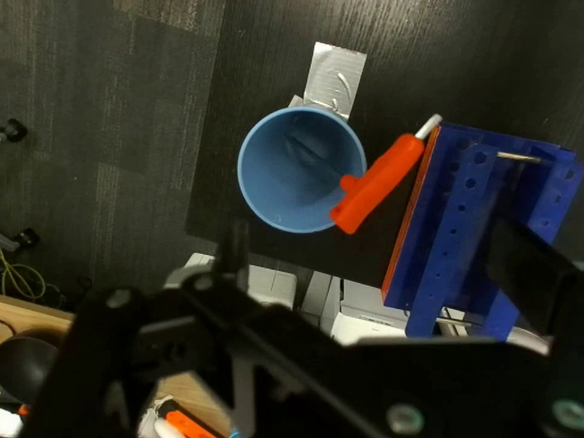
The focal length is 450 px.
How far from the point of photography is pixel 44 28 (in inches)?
50.37

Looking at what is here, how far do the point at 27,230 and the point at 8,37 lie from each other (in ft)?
1.95

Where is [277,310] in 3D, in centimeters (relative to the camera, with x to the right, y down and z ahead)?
(-0.3, 1.9, 9.4)

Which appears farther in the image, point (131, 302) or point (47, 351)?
point (47, 351)

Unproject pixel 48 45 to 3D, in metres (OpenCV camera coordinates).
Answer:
(-0.697, -0.497, 1.293)

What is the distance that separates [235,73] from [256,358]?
1.330 ft

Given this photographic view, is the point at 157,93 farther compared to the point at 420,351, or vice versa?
the point at 157,93

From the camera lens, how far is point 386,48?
1.395 feet

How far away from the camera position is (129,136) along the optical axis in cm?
135.3

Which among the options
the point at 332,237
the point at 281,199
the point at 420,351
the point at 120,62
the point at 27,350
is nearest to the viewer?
the point at 420,351

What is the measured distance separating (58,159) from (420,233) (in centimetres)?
131.9

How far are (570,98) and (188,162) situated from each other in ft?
3.62

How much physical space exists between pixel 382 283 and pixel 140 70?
106.8 centimetres

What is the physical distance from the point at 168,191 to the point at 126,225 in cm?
19.2

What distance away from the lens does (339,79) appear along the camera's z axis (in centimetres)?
43.8

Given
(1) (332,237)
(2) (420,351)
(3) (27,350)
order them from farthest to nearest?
1. (3) (27,350)
2. (1) (332,237)
3. (2) (420,351)

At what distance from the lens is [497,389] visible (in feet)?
0.26

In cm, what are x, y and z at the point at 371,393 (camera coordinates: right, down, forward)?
(1.3, 2.8, 7.1)

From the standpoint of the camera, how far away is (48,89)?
1335mm

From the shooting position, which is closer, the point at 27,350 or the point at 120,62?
the point at 27,350

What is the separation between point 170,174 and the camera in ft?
4.52

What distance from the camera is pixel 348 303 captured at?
516 millimetres

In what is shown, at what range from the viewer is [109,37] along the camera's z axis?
126.1 cm
